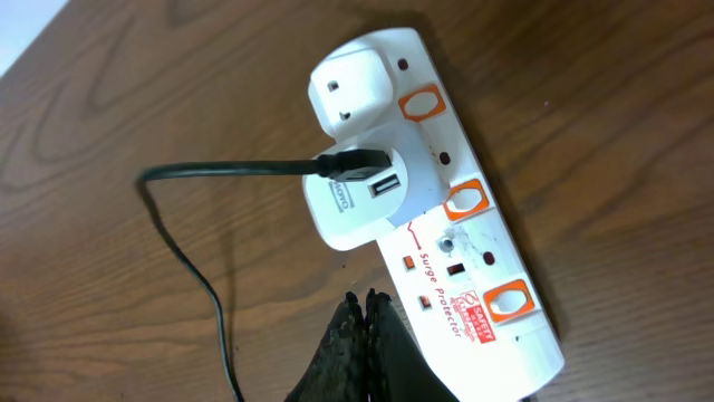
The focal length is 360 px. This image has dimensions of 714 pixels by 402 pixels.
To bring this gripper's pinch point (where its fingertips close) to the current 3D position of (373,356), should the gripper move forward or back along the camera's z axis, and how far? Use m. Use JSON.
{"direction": "back", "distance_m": 0.028}

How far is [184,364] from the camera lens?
0.310 meters

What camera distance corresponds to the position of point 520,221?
195mm

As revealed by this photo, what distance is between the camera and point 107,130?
0.335 meters

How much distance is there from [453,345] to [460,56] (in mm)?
157

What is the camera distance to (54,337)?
39.4 cm

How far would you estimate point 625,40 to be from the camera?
0.171 metres

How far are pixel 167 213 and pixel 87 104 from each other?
14.7 cm

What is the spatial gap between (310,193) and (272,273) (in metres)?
0.108

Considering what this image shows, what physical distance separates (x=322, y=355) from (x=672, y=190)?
185 millimetres

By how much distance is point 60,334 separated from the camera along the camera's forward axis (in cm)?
38.8

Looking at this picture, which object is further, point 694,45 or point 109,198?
point 109,198

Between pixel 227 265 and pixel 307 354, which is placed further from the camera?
pixel 227 265

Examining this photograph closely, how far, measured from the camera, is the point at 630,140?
17.2 cm

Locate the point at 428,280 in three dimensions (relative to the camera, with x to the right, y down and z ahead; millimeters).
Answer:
(40, 43, 191)

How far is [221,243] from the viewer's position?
285 mm

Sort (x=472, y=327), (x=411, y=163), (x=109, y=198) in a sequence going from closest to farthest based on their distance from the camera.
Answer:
1. (x=411, y=163)
2. (x=472, y=327)
3. (x=109, y=198)

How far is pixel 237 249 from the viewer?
27.8 centimetres

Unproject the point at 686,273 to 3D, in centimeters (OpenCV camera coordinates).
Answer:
(15.4, 3.4, 16.6)

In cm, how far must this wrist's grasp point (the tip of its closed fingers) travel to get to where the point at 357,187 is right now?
8.3

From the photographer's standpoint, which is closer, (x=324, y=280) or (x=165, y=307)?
(x=324, y=280)

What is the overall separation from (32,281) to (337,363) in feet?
1.639

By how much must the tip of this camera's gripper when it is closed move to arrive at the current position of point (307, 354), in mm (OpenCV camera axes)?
(-33, 75, 162)

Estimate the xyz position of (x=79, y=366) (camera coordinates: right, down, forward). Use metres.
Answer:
(-0.288, 0.176, 0.376)

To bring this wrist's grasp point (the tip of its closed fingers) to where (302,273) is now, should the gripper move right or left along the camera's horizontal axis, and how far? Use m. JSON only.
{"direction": "left", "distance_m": 0.035}

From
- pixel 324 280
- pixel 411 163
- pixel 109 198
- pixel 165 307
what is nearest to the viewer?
pixel 411 163

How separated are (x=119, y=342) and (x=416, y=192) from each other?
1.134 ft
